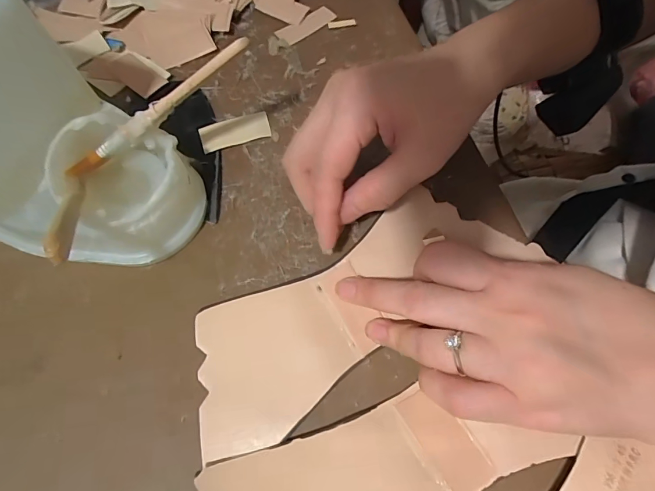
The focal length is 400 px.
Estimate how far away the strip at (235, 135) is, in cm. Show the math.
Opposite edges: (200, 141), (269, 123)
Actual size ≈ 5.3 cm
Size in pixels = √((269 − 200)² + (141 − 123)²) = 71 px
Depth = focal length × actual size / size in pixels = 400 × 5.3 / 71 = 29.9 cm
